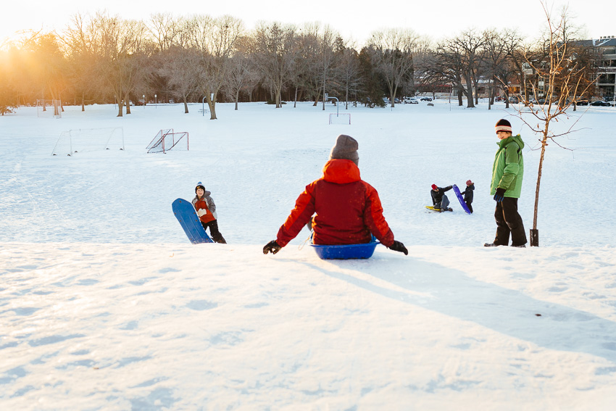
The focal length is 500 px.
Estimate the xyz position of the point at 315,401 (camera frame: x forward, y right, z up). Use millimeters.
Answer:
(2664, 40, -1044)

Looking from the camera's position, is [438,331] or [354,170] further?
[354,170]

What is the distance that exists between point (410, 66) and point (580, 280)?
75290 mm

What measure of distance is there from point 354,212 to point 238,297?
1454mm

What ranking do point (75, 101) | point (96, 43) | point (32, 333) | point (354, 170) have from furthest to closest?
point (75, 101), point (96, 43), point (354, 170), point (32, 333)

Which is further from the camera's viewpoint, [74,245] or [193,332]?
[74,245]

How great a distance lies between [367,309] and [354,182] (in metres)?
1.40

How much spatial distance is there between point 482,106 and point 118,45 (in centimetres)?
5215

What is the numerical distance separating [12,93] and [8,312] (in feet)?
23.3

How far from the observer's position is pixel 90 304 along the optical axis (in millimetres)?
3951

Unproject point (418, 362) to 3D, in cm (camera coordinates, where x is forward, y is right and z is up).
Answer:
(302, 67, -95)

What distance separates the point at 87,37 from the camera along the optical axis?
53688mm

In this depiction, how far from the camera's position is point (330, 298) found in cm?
405

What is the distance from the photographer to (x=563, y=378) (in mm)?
2865

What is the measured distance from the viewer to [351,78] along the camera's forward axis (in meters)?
70.1

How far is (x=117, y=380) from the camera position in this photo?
2.83 metres

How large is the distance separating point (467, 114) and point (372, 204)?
53.8m

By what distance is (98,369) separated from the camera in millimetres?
2951

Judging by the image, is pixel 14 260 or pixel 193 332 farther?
pixel 14 260

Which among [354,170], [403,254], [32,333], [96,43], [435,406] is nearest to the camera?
[435,406]

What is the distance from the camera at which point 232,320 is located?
11.9ft

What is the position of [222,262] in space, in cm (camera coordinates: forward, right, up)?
(518, -88, -59)

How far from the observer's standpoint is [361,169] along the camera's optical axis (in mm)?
17750
